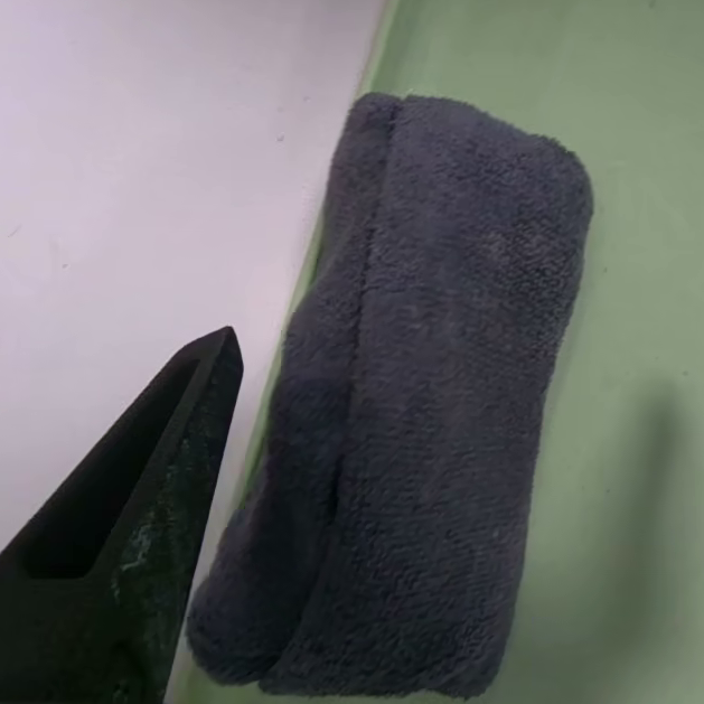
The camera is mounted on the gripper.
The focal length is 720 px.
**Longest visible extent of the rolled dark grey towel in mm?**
117

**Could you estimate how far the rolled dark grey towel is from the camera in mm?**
127

